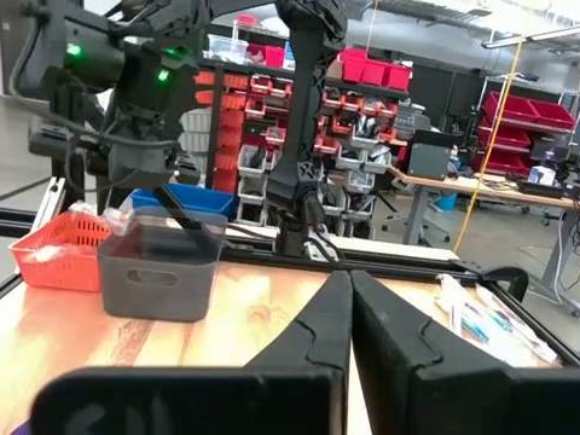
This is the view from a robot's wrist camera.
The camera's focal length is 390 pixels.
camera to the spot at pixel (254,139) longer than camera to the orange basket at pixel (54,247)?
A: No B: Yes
B
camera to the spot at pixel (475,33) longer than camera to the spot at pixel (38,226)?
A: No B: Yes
B
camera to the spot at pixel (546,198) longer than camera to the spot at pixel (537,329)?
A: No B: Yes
B
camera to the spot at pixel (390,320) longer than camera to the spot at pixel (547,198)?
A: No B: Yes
A
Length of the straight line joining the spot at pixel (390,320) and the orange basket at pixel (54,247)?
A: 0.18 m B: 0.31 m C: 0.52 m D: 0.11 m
C
